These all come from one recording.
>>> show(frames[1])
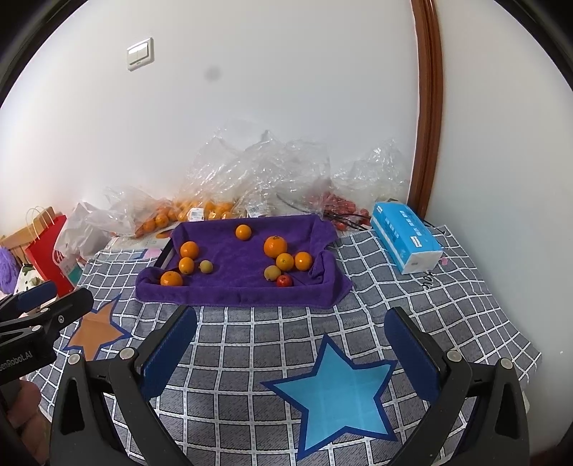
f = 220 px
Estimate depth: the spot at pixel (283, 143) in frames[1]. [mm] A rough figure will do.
Depth: 533 mm.
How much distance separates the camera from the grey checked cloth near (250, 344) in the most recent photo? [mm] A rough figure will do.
Approximately 281 mm.
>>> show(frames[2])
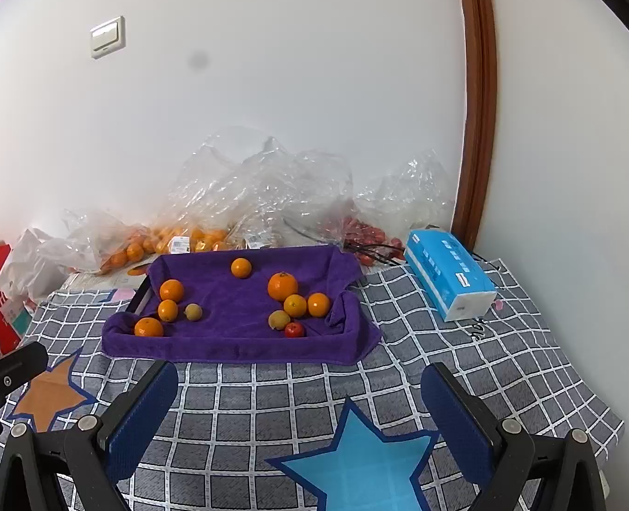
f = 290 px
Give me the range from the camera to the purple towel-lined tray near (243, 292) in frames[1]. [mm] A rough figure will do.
The camera is 317 mm from the purple towel-lined tray near (243, 292) in frames[1].
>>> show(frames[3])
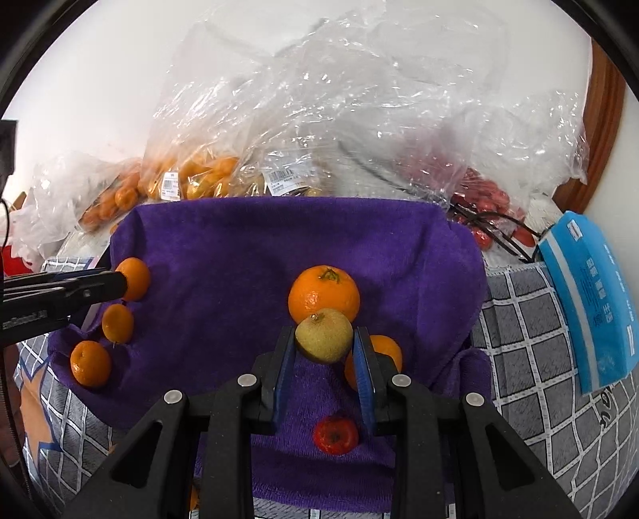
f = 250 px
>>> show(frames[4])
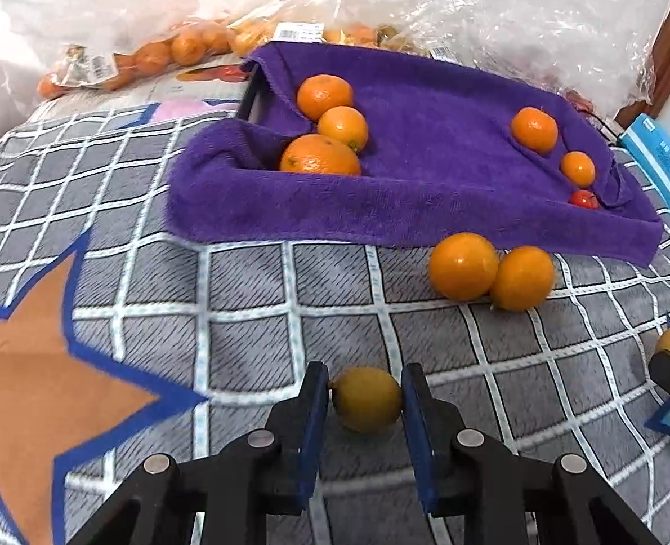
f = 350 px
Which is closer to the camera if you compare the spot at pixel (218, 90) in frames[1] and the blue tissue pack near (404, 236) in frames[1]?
The blue tissue pack near (404, 236) in frames[1] is closer.
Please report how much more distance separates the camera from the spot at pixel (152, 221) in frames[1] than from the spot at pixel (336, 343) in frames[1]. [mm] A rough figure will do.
Looks like 245 mm.
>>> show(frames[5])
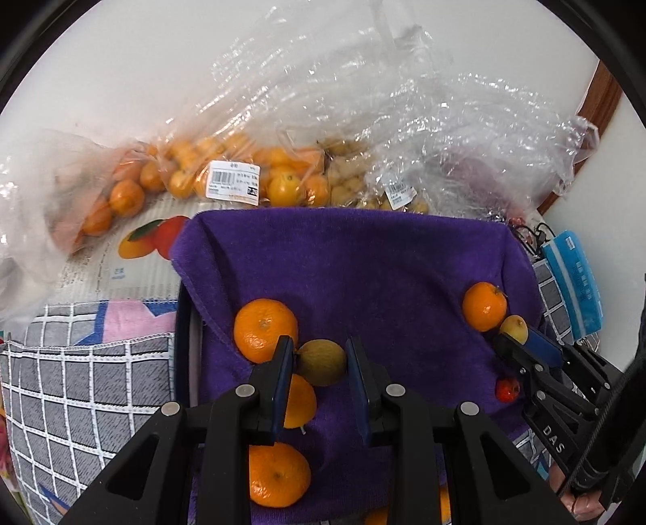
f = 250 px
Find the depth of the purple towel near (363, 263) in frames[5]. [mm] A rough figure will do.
It's 204 mm away.
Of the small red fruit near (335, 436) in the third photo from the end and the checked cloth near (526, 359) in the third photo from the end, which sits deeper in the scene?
The checked cloth is further.
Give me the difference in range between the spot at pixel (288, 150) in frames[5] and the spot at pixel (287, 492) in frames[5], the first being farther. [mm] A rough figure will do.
The gap is 118 mm.
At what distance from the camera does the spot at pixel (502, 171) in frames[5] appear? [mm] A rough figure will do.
The depth is 179 mm.
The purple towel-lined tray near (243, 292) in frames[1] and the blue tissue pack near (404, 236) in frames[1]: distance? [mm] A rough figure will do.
Just about 286 mm.
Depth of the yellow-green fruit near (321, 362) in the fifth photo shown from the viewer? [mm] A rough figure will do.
111 mm from the camera.
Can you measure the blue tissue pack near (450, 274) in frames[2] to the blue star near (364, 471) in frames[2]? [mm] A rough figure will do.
Roughly 274 mm.
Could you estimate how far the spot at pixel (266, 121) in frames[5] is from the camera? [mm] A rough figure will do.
188 mm.
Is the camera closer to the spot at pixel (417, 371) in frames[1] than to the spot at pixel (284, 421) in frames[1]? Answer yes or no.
yes
